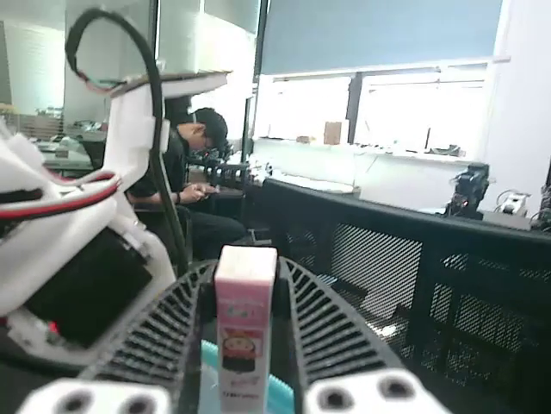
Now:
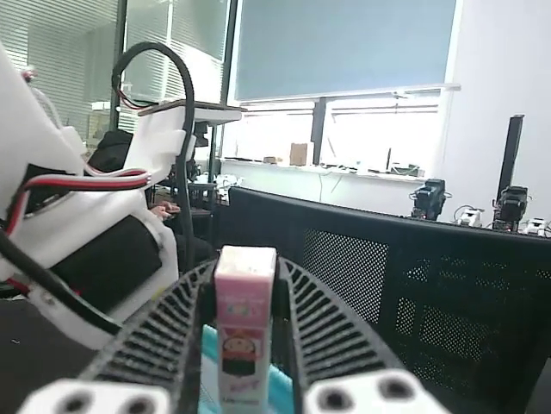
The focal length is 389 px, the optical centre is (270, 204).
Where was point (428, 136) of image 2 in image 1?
[471, 114]
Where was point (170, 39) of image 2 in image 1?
[203, 12]
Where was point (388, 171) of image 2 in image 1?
[427, 151]
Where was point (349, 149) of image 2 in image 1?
[386, 127]
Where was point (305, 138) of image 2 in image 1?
[339, 116]
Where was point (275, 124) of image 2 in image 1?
[310, 101]
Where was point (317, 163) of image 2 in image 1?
[351, 142]
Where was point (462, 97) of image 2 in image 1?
[511, 72]
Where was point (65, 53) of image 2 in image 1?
[103, 30]
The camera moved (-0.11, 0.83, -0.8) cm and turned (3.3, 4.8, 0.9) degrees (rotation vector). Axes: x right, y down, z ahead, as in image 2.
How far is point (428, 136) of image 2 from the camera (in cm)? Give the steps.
In image 1: (471, 114)
Lens distortion: small
Without the rotation = (471, 114) rotated by (-3.3, -4.8, -0.9) degrees = (428, 138)
Disparity in y = 138 − 136 = 2 px, too small to triangulate
Depth ≈ 248.5 cm
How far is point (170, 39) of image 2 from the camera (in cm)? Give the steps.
In image 1: (203, 12)
Lens distortion: small
Without the rotation = (203, 12) rotated by (-3.3, -4.8, -0.9) degrees = (168, 37)
Disparity in x = 168 − 170 = -2 px, too small to triangulate
Depth ≈ 313.5 cm
